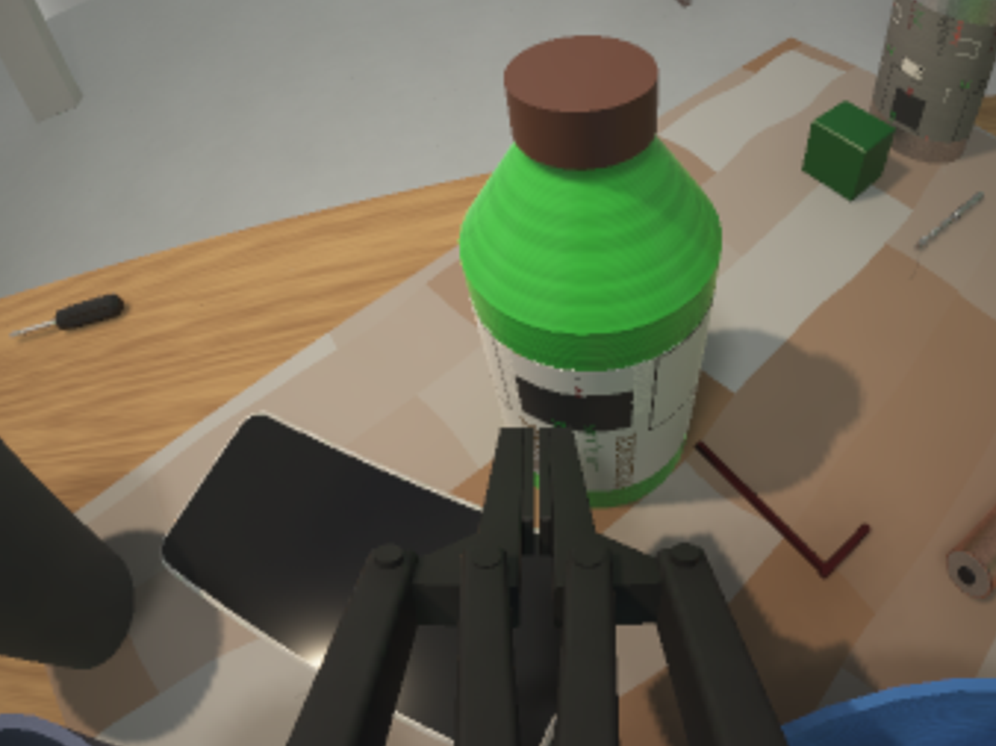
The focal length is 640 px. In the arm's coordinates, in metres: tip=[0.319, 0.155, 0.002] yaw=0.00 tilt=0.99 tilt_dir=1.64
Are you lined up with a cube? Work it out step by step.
Cube: pixel (847, 148)
Where the gripper would land, going straight down: (556, 538)
Error right in the image ~ 0.141 m
Error up in the image ~ 0.160 m
Image right, in the arm's axes = (cos(yaw), sin(yaw)) = (cos(0.00), sin(0.00)) = (1.000, 0.000)
Image up, in the arm's axes = (-sin(yaw), cos(yaw)) = (0.000, 1.000)
Move = error right * image right + error up * image up = 0.141 * (1.000, 0.000) + 0.160 * (0.000, 1.000) = (0.141, 0.160) m
New position = tip + move = (0.319, 0.155) + (0.141, 0.160) = (0.460, 0.315) m
Distance to move = sqrt(0.141**2 + 0.160**2) = 0.213 m
Lined up (within 0.02 m)? 0.213 >= 0.02, so no
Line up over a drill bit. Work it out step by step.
Drill bit: pixel (950, 219)
Where the gripper would land, going straight down: (556, 538)
Error right in the image ~ 0.196 m
Error up in the image ~ 0.134 m
Image right, in the arm's axes = (cos(yaw), sin(yaw)) = (cos(0.00), sin(0.00)) = (1.000, 0.000)
Image up, in the arm's axes = (-sin(yaw), cos(yaw)) = (0.000, 1.000)
Move = error right * image right + error up * image up = 0.196 * (1.000, 0.000) + 0.134 * (0.000, 1.000) = (0.196, 0.134) m
New position = tip + move = (0.319, 0.155) + (0.196, 0.134) = (0.515, 0.289) m
Distance to move = sqrt(0.196**2 + 0.134**2) = 0.237 m
Already lined up (within 0.02 m)? 0.237 >= 0.02, so no
